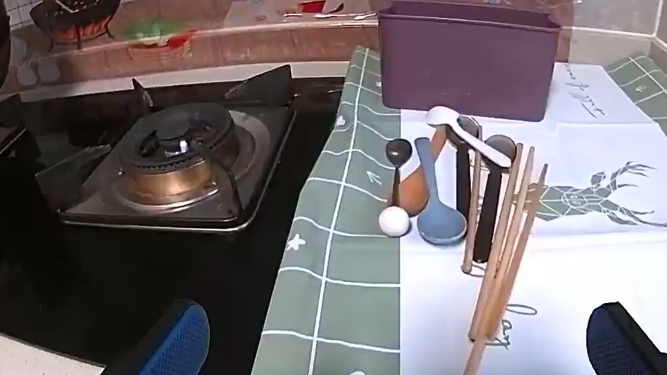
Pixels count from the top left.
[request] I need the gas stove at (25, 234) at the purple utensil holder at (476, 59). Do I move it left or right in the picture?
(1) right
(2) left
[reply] (1)
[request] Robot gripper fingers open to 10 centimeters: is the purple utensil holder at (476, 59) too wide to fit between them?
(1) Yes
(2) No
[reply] (1)
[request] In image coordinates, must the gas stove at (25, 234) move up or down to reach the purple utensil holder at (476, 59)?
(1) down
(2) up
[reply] (2)
